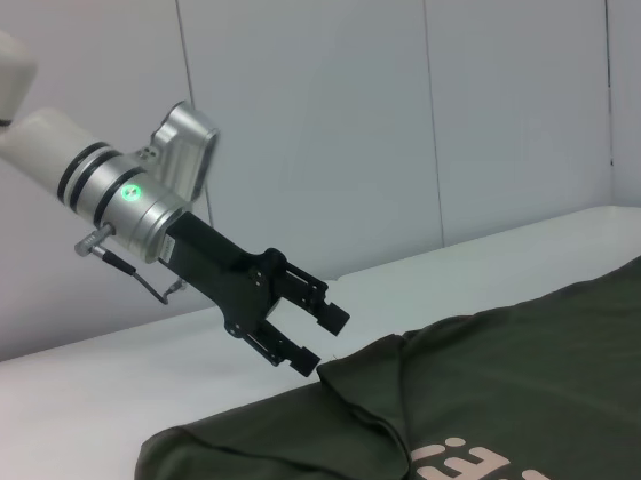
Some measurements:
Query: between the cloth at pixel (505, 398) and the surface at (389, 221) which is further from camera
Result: the surface at (389, 221)
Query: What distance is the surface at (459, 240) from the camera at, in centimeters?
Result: 114.3 cm
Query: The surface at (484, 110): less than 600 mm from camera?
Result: no
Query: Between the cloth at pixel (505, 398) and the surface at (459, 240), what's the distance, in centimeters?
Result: 63.0 cm
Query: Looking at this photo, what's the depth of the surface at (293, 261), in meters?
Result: 1.003 m
